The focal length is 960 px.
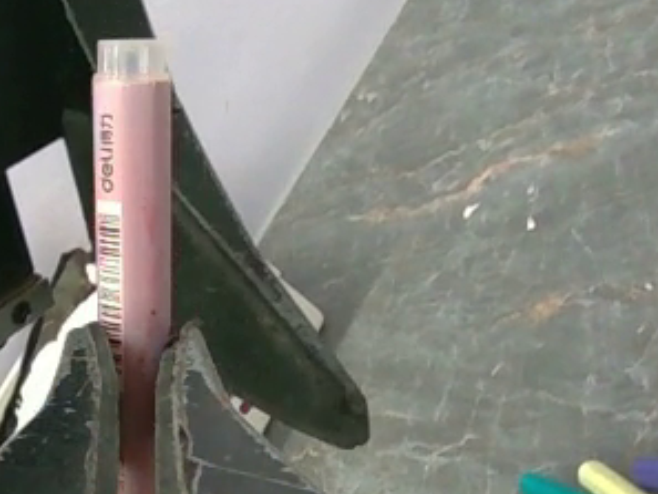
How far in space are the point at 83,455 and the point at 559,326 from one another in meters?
0.40

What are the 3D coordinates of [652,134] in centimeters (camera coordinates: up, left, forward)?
(5.6, -15.5, 50.3)

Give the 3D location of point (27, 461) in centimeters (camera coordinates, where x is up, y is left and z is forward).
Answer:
(-2.1, 2.9, 8.8)

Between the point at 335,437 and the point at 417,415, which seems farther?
the point at 417,415

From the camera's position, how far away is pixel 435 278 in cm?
55.2

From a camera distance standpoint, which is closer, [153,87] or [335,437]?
[153,87]

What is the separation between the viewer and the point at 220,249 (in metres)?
0.19

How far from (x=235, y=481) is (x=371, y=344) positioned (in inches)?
18.55

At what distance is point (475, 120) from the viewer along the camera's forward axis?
1.998 ft

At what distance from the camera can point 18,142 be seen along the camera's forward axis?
19.8cm

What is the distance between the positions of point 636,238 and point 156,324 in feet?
1.24

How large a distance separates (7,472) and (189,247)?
0.11 m

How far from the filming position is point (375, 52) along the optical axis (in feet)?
2.43

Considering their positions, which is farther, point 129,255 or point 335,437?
point 335,437

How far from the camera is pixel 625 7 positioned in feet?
1.88

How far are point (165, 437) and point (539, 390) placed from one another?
1.243 ft

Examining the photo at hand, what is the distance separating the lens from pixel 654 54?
535 mm

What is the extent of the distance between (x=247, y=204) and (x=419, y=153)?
19.4 centimetres

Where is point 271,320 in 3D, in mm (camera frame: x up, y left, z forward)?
(-14, 12, 190)

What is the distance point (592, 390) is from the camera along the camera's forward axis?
0.44 m

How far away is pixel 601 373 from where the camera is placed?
0.44 metres

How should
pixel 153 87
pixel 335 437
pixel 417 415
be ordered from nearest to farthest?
pixel 153 87 → pixel 335 437 → pixel 417 415

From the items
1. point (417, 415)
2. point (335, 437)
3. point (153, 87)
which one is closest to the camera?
point (153, 87)
